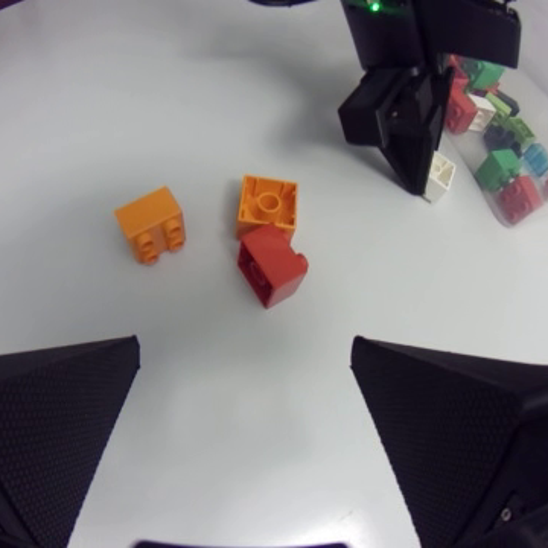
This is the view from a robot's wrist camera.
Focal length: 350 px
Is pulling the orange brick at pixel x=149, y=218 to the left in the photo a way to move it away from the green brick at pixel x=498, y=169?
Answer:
Yes
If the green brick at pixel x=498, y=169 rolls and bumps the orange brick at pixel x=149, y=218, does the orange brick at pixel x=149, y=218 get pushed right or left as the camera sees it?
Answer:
Left
